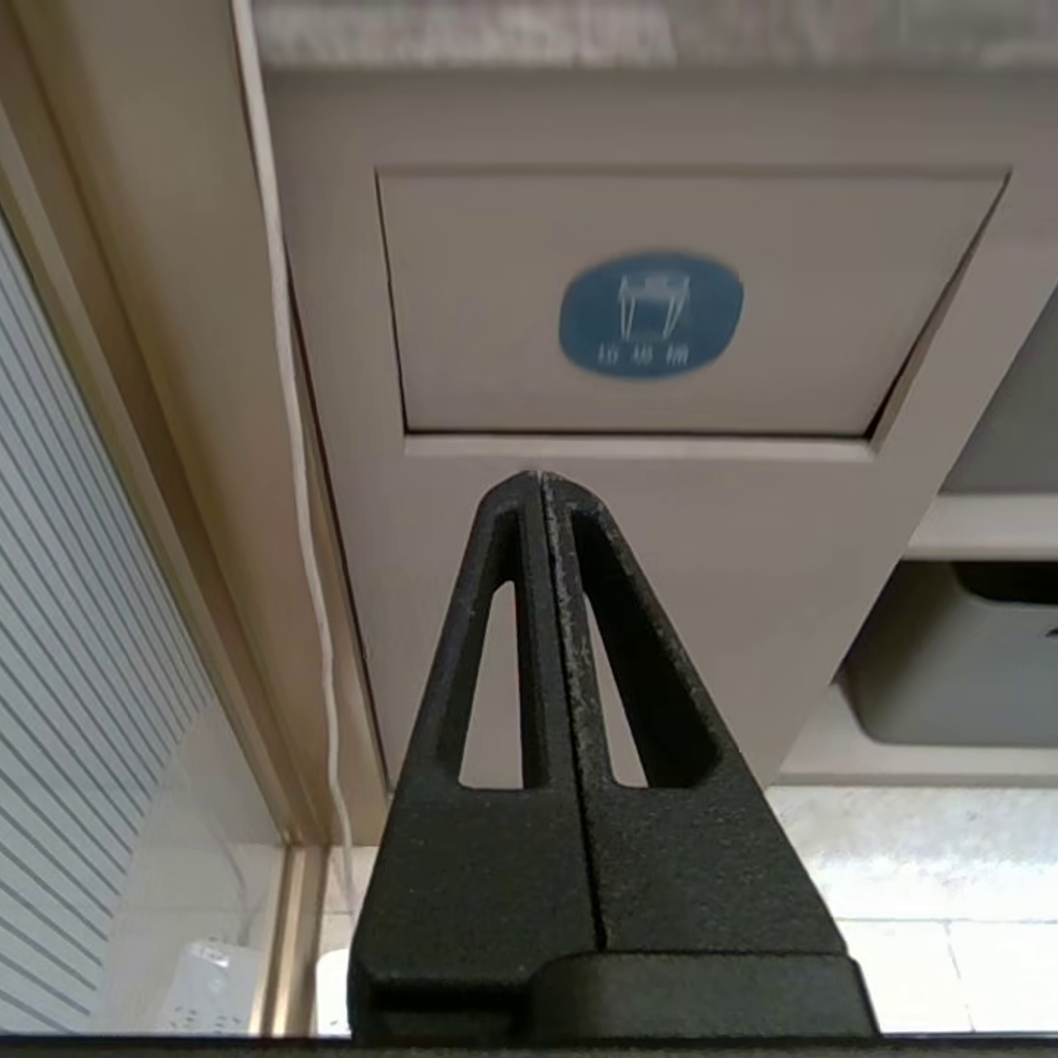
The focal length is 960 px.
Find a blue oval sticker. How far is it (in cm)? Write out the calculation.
Location: (656, 303)
Opposite edges: (560, 315), (739, 315)
Size in the image = 739 - 560 = 179 px
Actual size ~ 10.0 cm
Depth = focal length * actual size / size in the image = 960 * 10.0 / 179 = 53.6 cm
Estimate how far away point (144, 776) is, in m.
0.535
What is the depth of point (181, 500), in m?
0.533
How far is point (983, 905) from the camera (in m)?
0.970
